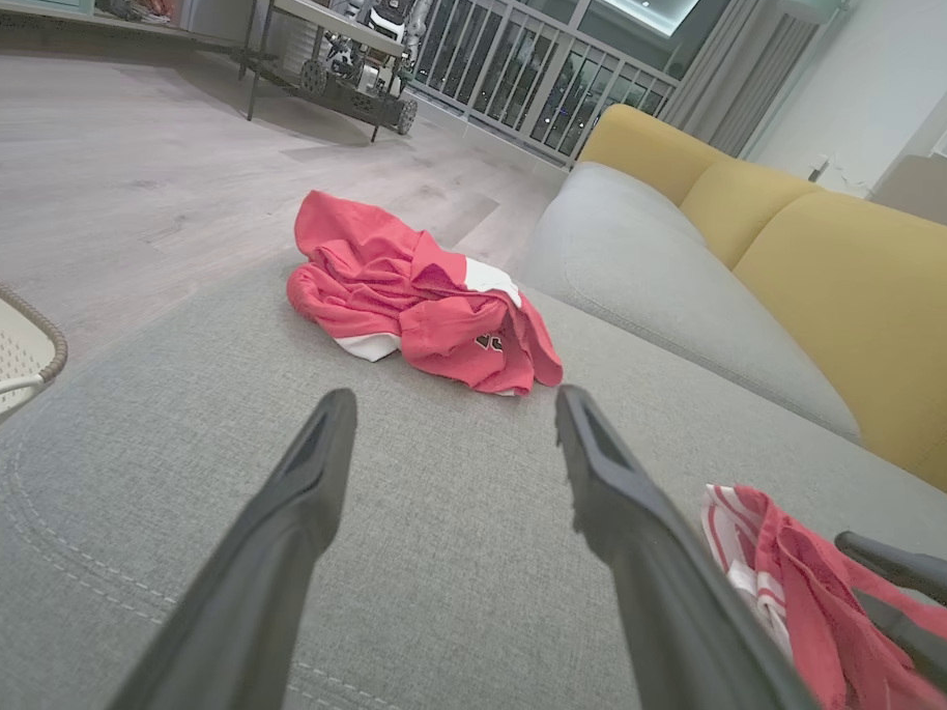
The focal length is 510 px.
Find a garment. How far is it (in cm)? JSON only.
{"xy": [394, 293], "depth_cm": 33.7}
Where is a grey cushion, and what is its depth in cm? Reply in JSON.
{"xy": [463, 607], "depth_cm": 22.2}
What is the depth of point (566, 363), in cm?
41.3
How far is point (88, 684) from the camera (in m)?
0.180
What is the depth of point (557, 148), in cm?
399.6
